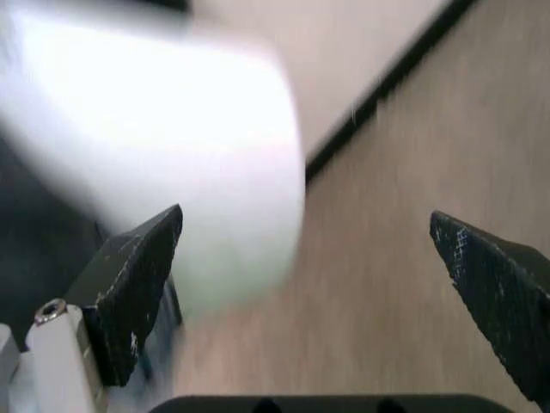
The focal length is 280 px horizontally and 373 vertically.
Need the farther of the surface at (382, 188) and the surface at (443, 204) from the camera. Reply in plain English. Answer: As for the surface at (382, 188) and the surface at (443, 204), the farther away is the surface at (382, 188).
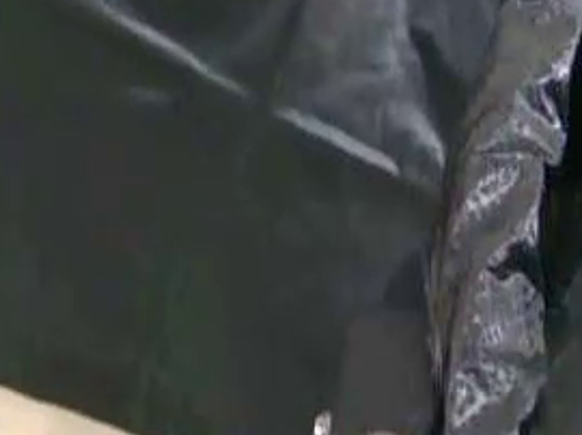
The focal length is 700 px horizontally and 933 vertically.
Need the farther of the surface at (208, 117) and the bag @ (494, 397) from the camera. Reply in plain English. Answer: As for the surface at (208, 117) and the bag @ (494, 397), the farther away is the surface at (208, 117).
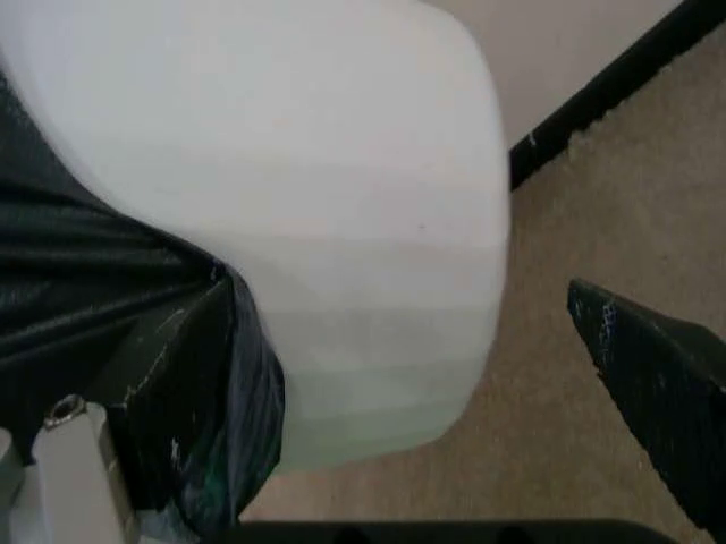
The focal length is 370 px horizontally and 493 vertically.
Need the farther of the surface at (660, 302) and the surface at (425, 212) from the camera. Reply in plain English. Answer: As for the surface at (660, 302) and the surface at (425, 212), the farther away is the surface at (660, 302).
